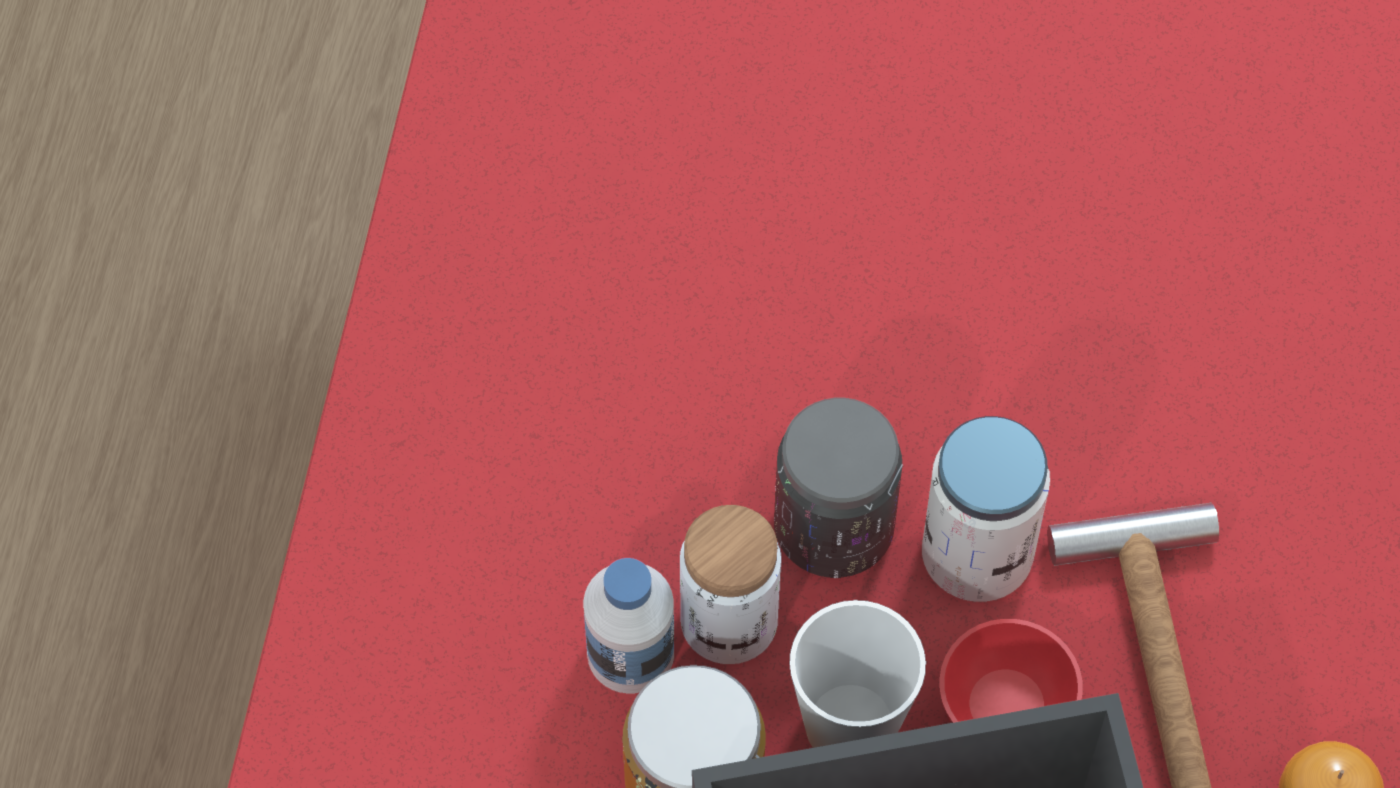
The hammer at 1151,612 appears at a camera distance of 222 centimetres.
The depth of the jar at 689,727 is 211 centimetres.
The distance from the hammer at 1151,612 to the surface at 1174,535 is 6 centimetres.
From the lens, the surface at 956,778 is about 209 centimetres away.
